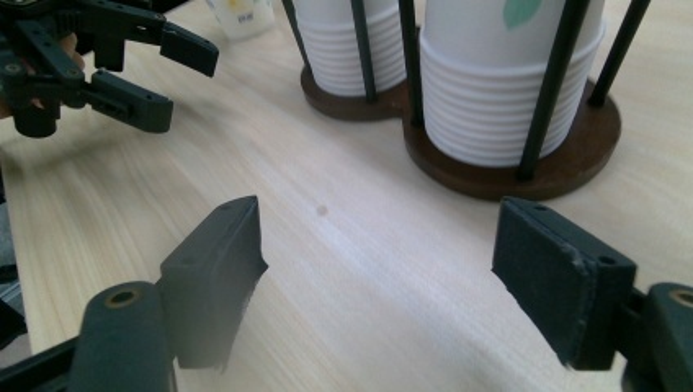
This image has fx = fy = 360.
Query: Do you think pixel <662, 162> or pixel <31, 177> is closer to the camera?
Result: pixel <662, 162>
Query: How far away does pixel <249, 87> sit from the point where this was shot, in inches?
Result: 11.4
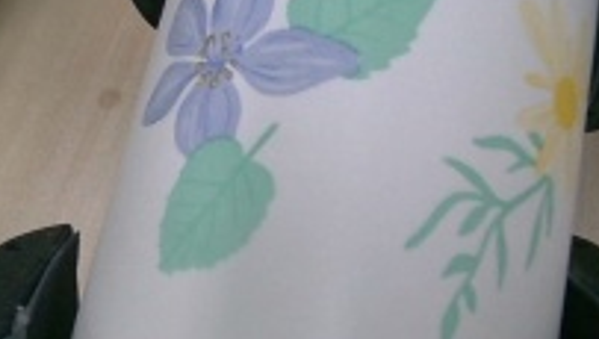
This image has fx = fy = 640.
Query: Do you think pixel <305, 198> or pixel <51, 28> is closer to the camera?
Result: pixel <305, 198>
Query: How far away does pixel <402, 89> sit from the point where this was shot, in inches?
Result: 2.3
